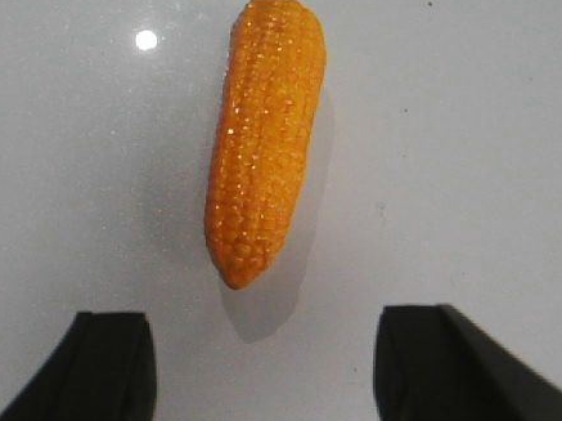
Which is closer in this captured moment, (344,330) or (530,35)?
(344,330)

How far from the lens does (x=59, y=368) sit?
8.9cm

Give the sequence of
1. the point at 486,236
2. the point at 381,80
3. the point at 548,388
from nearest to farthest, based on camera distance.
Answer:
the point at 548,388, the point at 486,236, the point at 381,80

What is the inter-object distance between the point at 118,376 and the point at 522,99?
0.288 metres

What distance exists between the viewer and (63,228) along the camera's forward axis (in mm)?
291

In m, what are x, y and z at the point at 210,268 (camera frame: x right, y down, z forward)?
(-0.033, 0.027, 0.291)

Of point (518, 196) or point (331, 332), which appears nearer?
point (331, 332)

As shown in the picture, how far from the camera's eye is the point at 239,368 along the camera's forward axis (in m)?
0.279

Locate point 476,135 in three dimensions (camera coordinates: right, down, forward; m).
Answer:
(0.096, -0.037, 0.318)

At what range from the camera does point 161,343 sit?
0.280m

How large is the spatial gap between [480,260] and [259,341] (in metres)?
0.109

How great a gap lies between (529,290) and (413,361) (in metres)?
0.222

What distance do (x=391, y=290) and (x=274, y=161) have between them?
0.082 metres

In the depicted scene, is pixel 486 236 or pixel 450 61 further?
pixel 450 61

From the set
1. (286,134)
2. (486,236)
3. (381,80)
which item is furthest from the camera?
(381,80)

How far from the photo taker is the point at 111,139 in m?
0.306

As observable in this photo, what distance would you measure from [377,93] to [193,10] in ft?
0.347

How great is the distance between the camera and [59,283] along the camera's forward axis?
0.932 ft

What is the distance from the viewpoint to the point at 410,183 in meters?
0.308

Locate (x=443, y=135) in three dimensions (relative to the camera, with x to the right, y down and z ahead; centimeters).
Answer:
(8.0, -3.7, 31.7)

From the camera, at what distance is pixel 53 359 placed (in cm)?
9.1

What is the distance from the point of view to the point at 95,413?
8.1cm
